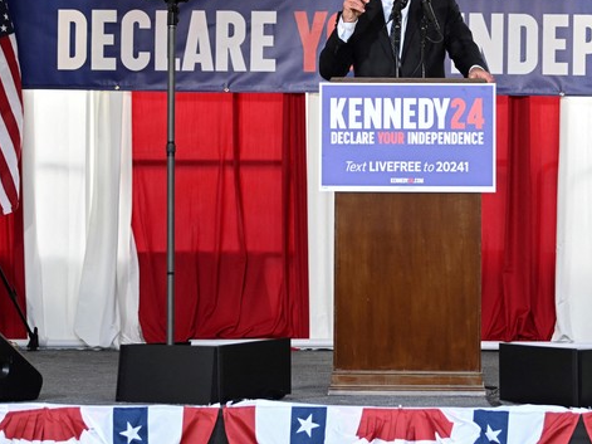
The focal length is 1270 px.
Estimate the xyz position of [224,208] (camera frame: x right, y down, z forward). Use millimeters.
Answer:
(-404, -79, 7248)

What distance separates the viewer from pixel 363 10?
4.37 m

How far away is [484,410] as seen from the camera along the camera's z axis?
13.2 feet

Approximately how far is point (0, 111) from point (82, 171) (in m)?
0.73

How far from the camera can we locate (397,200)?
4.41m

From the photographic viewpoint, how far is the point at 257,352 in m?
4.41

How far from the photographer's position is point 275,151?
23.7 ft

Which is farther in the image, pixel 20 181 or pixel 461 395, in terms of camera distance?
pixel 20 181

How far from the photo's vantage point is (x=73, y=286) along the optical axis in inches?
288

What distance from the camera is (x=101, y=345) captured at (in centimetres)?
722

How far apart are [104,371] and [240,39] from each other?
1901 mm

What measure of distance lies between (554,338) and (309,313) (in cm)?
139

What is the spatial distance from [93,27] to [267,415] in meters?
3.29

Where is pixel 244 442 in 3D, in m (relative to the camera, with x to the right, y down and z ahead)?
(-0.16, 0.69, 4.07)

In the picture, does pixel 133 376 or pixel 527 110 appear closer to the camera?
pixel 133 376

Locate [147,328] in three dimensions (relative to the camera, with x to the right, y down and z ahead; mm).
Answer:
(-834, 602, 7300)

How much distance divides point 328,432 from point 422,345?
54 centimetres

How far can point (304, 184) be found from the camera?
7.20 m

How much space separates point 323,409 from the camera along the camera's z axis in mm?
4057

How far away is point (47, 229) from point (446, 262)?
3518 mm
